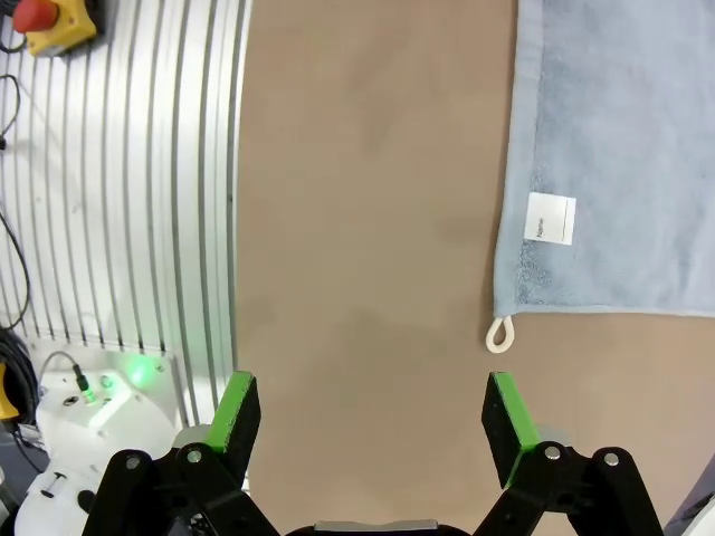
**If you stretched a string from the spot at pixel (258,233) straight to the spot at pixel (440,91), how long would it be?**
5.7 in

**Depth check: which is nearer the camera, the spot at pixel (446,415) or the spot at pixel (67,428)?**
The spot at pixel (446,415)

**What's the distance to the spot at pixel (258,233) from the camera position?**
10.0 in

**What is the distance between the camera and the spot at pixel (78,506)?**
10.5 in

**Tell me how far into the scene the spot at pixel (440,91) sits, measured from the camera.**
9.0 in

